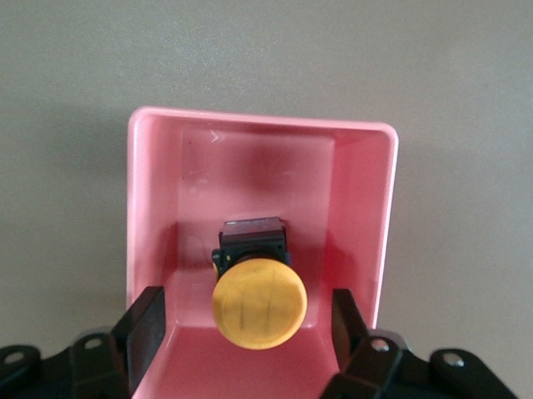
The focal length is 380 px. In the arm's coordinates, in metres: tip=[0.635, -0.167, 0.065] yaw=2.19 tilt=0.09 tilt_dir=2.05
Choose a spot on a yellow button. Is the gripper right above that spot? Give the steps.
Yellow button: at (259, 304)
Spot straight below the gripper: (251, 304)
Offset right in the picture ≈ 0.003 m
Offset up in the picture ≈ 0.008 m
Picture right, in the arm's axes = (cos(yaw), sin(yaw)) = (cos(2.19), sin(2.19)) = (-0.580, 0.814)
Picture up, in the arm's axes = (-sin(yaw), cos(yaw)) = (-0.814, -0.580)
Move = offset right × picture right + offset up × picture up = 0.003 × (-0.580, 0.814) + 0.008 × (-0.814, -0.580) = (-0.008, -0.002) m
Target = tip + move = (0.635, -0.167) + (-0.008, -0.002) = (0.627, -0.169) m
Length of the move = √((-0.008)² + (-0.002)²) = 0.008 m
Lined up (within 0.02 m)? 0.008 < 0.02, so yes
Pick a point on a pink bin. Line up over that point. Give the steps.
Pink bin: at (203, 169)
Spot straight below the gripper: (251, 304)
Offset right in the picture ≈ -0.024 m
Offset up in the picture ≈ 0.053 m
Picture right, in the arm's axes = (cos(yaw), sin(yaw)) = (cos(2.19), sin(2.19)) = (-0.580, 0.814)
Picture up, in the arm's axes = (-sin(yaw), cos(yaw)) = (-0.814, -0.580)
Move = offset right × picture right + offset up × picture up = -0.024 × (-0.580, 0.814) + 0.053 × (-0.814, -0.580) = (-0.029, -0.050) m
Target = tip + move = (0.635, -0.167) + (-0.029, -0.050) = (0.606, -0.217) m
Length of the move = √((-0.029)² + (-0.050)²) = 0.058 m
Lined up to begin with (within 0.02 m)? 0.058 ≥ 0.02, so no
